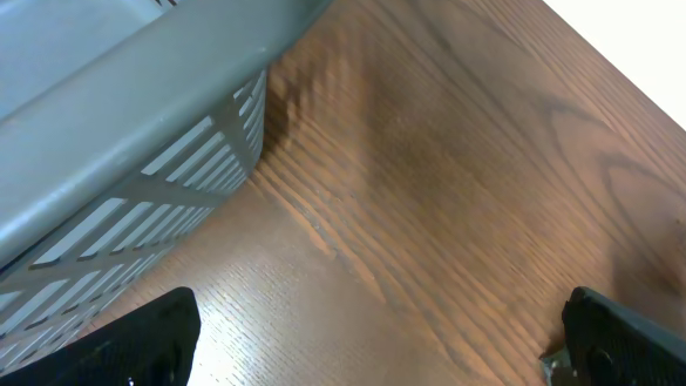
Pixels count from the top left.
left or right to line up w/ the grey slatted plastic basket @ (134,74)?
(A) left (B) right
(A) left
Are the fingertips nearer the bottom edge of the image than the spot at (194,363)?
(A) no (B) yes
(A) no
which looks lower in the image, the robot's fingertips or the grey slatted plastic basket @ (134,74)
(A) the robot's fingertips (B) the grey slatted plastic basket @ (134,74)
(A) the robot's fingertips
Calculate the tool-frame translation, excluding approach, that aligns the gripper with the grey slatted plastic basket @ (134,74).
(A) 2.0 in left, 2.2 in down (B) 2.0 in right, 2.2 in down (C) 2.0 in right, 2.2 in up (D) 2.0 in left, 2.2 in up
(D) 2.0 in left, 2.2 in up
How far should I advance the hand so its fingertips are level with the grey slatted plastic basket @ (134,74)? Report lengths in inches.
0.4 in
